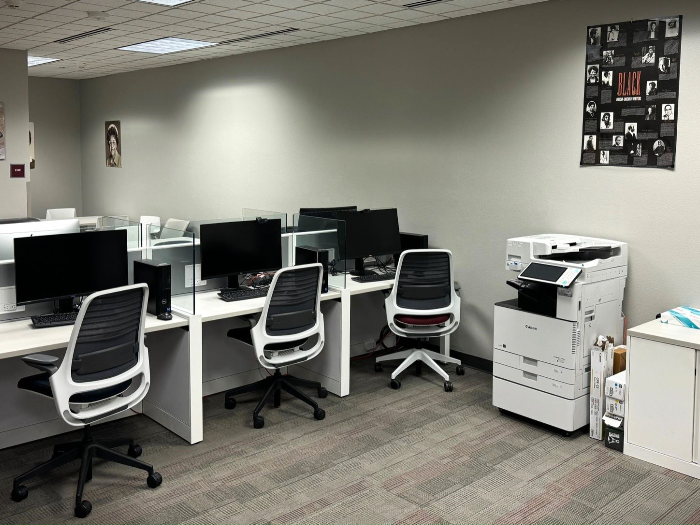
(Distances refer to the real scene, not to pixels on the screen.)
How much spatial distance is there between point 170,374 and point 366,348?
2001 millimetres

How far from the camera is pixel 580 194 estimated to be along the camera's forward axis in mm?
4248

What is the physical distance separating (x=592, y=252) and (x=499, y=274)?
1.00 metres

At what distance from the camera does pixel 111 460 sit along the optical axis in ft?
10.0

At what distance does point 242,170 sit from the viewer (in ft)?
22.9

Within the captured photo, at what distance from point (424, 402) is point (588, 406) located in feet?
3.34

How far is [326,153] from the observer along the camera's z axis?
5.97m

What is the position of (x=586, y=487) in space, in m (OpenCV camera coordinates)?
(1.15, 1.09, 3.14)

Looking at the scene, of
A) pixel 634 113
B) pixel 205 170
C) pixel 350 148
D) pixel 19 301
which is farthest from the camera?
pixel 205 170

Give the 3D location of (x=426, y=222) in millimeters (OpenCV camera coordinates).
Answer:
(616, -322, 5201)

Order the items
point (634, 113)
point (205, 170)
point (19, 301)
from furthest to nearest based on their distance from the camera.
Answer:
point (205, 170) > point (634, 113) > point (19, 301)

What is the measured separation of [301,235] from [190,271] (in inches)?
37.0

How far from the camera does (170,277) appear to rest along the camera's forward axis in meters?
3.47

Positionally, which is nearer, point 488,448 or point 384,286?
point 488,448

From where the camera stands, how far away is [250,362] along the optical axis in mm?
4495

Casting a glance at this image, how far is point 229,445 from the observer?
356cm

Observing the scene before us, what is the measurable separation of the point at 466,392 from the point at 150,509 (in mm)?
2304

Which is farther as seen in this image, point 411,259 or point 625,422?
point 411,259

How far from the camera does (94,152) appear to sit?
958 centimetres

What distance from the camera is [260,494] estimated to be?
3.02 metres

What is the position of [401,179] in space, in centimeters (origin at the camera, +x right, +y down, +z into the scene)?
(43, -69, 535)

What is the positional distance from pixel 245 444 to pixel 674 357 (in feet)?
7.53
